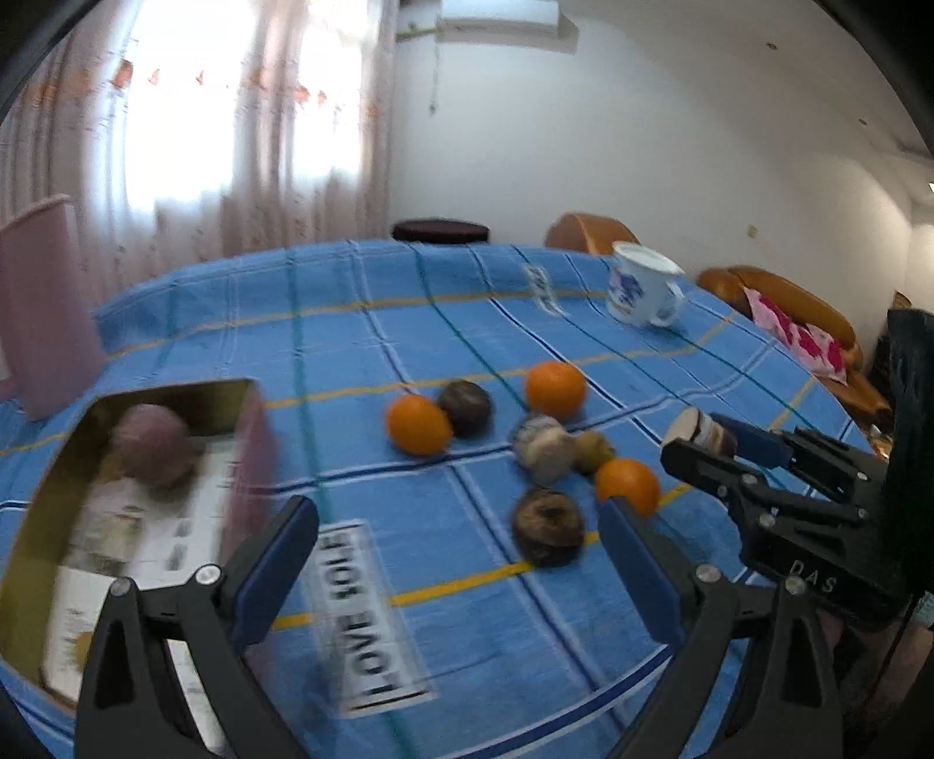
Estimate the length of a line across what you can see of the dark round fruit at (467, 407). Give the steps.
True size ≈ 4.1 cm
Edges: (452, 380), (483, 435)
Apparent size = sqrt((483 - 452)^2 + (435 - 380)^2) = 63 px
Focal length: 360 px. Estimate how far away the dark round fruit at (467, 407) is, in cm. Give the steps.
Depth = focal length * true size / apparent size = 360 * 4.1 / 63 = 23.4 cm
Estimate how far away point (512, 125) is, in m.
1.874
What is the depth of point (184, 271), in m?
0.331
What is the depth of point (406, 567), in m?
0.151
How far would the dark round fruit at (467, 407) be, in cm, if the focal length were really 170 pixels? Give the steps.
Depth = focal length * true size / apparent size = 170 * 4.1 / 63 = 11.1 cm
